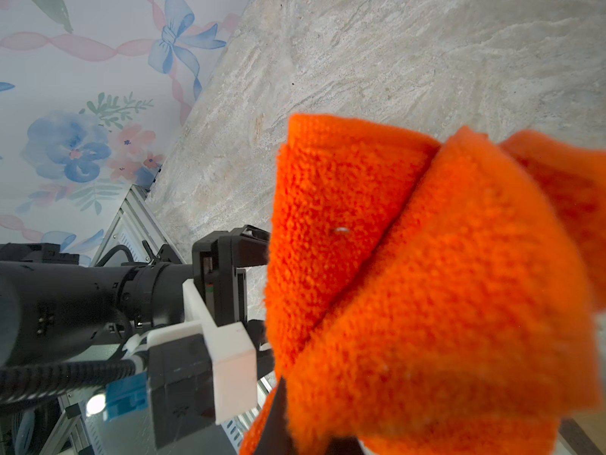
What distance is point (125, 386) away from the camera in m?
0.115

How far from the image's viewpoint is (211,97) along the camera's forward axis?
1.890 ft

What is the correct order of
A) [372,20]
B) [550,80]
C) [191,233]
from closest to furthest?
[550,80] < [372,20] < [191,233]

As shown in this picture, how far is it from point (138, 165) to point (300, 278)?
2.426 feet

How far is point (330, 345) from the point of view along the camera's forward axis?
0.062 m

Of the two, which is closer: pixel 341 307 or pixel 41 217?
pixel 341 307

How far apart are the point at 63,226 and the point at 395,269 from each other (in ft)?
2.682

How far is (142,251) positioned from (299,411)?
68.0cm

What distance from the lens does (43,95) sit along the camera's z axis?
1.552 ft

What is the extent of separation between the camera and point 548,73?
29.5 cm

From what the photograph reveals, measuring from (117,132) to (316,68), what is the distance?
46.5 cm

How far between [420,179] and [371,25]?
1.494 ft

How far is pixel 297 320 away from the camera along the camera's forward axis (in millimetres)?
69

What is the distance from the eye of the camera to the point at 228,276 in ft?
0.616

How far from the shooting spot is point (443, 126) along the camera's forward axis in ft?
1.129

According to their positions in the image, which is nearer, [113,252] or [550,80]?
[550,80]

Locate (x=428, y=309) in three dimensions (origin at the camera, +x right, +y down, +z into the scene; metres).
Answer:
(0.028, 0.017, 0.056)

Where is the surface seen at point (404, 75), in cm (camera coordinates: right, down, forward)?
(15.3, -21.3, 37.6)

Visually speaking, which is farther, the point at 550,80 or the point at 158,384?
the point at 550,80

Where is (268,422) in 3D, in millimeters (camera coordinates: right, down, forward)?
(-8, 44, 62)

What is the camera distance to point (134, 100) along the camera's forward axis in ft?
1.879

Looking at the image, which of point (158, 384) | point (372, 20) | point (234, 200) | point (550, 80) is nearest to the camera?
point (158, 384)
